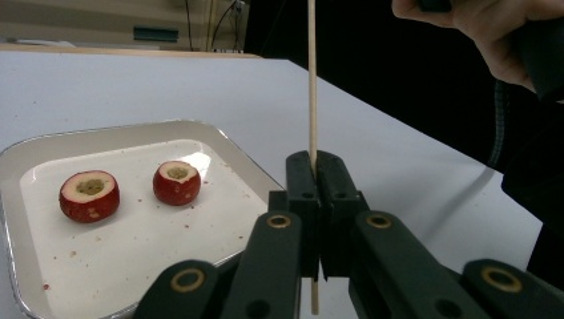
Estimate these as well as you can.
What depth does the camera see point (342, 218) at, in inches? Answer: 3 inches
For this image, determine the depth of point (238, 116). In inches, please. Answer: 13 inches
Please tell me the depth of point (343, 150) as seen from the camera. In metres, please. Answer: 0.33 metres
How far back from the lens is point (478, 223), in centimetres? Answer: 27 centimetres
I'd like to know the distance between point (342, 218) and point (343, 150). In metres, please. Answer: 0.26 metres
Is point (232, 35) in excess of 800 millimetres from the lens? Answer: Yep
